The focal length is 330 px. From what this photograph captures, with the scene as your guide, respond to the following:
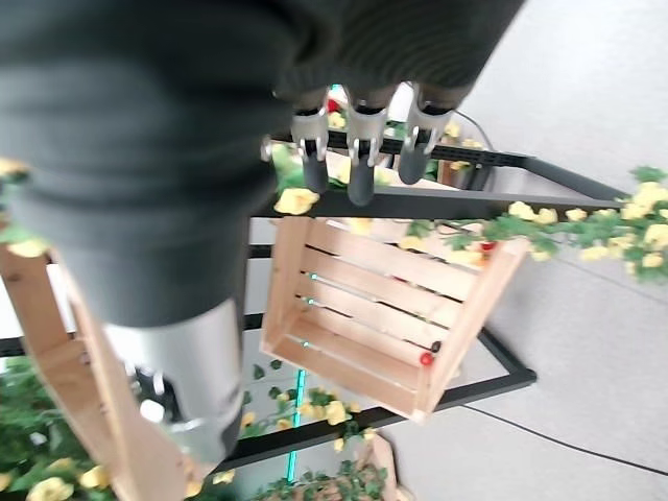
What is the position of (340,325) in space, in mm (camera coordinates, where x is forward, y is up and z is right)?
(796, -142, 54)

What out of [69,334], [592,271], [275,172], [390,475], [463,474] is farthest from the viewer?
[390,475]

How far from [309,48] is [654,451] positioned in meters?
0.969

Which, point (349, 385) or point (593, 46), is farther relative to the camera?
point (593, 46)

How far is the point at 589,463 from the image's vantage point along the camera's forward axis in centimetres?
75.1

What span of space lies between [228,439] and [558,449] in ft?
3.419

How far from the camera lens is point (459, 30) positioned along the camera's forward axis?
0.072 meters

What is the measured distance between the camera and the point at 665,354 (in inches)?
24.71

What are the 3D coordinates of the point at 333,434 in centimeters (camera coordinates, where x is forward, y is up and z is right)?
(62.2, -31.6, 2.9)

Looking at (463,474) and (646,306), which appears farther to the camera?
(463,474)

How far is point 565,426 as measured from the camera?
2.630ft

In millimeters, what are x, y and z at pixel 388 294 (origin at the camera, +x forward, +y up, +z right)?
(750, -65, 161)

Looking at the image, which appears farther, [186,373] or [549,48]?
[549,48]

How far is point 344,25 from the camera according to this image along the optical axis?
6.4 cm

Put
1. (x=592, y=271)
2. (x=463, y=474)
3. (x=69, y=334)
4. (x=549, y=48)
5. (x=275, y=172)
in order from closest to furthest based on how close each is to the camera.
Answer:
(x=275, y=172) < (x=69, y=334) < (x=592, y=271) < (x=549, y=48) < (x=463, y=474)

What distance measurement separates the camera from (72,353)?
2.078 ft

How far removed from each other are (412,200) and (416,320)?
1.350 feet

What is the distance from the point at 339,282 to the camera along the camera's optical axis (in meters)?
0.783

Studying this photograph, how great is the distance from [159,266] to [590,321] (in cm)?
96.2

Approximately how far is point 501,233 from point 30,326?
78.3 centimetres

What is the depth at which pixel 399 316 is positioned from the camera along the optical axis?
750mm

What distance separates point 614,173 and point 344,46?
93.4cm

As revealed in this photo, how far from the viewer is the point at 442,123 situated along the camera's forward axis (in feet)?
0.443
